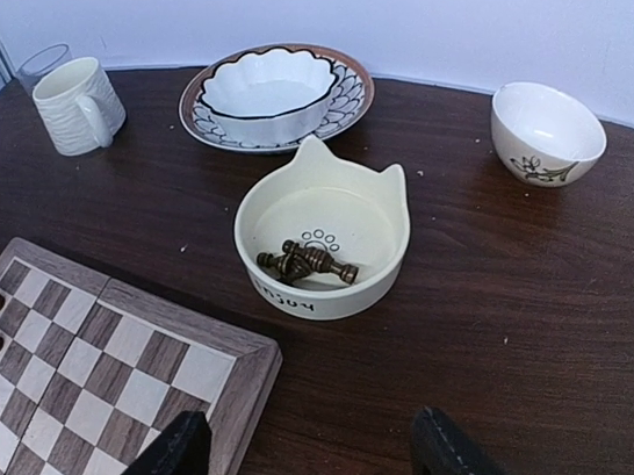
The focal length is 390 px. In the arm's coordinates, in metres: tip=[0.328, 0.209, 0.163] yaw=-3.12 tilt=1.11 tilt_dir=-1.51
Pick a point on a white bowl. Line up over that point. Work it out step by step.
White bowl: pixel (268, 96)
Going straight down, the gripper lands at: (333, 469)
Offset right in the picture ~ -0.053 m
Offset up in the picture ~ 0.360 m
Picture right, in the arm's axes = (cos(yaw), sin(yaw)) = (cos(-3.12), sin(-3.12)) = (-1.000, -0.022)
Picture up, in the arm's axes = (-sin(yaw), cos(yaw)) = (0.022, -1.000)
Move = offset right * picture right + offset up * picture up = -0.053 * (-1.000, -0.022) + 0.360 * (0.022, -1.000) = (0.061, -0.359) m
Target = tip + move = (0.328, 0.209) + (0.061, -0.359) = (0.389, -0.150) m
Distance to move = sqrt(0.061**2 + (-0.359)**2) = 0.364 m
Lined up before the move (within 0.02 m)? 0.364 >= 0.02, so no
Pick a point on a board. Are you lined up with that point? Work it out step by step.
Board: pixel (103, 360)
Going straight down, the gripper lands at: (333, 469)
Offset right in the picture ~ -0.154 m
Offset up in the picture ~ 0.061 m
Picture right, in the arm's axes = (cos(yaw), sin(yaw)) = (cos(-3.12), sin(-3.12)) = (-1.000, -0.022)
Picture up, in the arm's axes = (-sin(yaw), cos(yaw)) = (0.022, -1.000)
Move = offset right * picture right + offset up * picture up = -0.154 * (-1.000, -0.022) + 0.061 * (0.022, -1.000) = (0.155, -0.058) m
Target = tip + move = (0.328, 0.209) + (0.155, -0.058) = (0.483, 0.151) m
Distance to move = sqrt(0.155**2 + (-0.058)**2) = 0.165 m
Lined up (within 0.02 m)? 0.165 >= 0.02, so no
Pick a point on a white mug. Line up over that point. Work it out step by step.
White mug: pixel (78, 102)
Going straight down, the gripper lands at: (333, 469)
Offset right in the picture ~ -0.251 m
Offset up in the picture ~ 0.314 m
Picture right, in the arm's axes = (cos(yaw), sin(yaw)) = (cos(-3.12), sin(-3.12)) = (-1.000, -0.022)
Picture up, in the arm's axes = (-sin(yaw), cos(yaw)) = (0.022, -1.000)
Move = offset right * picture right + offset up * picture up = -0.251 * (-1.000, -0.022) + 0.314 * (0.022, -1.000) = (0.258, -0.308) m
Target = tip + move = (0.328, 0.209) + (0.258, -0.308) = (0.586, -0.099) m
Distance to move = sqrt(0.258**2 + (-0.308)**2) = 0.402 m
Lined up before the move (within 0.02 m)? 0.402 >= 0.02, so no
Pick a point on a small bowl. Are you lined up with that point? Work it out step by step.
Small bowl: pixel (547, 136)
Going straight down, the gripper lands at: (333, 469)
Offset right in the picture ~ 0.238 m
Offset up in the picture ~ 0.271 m
Picture right, in the arm's axes = (cos(yaw), sin(yaw)) = (cos(-3.12), sin(-3.12)) = (-1.000, -0.022)
Picture up, in the arm's axes = (-sin(yaw), cos(yaw)) = (0.022, -1.000)
Move = offset right * picture right + offset up * picture up = 0.238 * (-1.000, -0.022) + 0.271 * (0.022, -1.000) = (-0.232, -0.276) m
Target = tip + move = (0.328, 0.209) + (-0.232, -0.276) = (0.096, -0.067) m
Distance to move = sqrt((-0.232)**2 + (-0.276)**2) = 0.361 m
Lined up (within 0.02 m)? 0.361 >= 0.02, so no
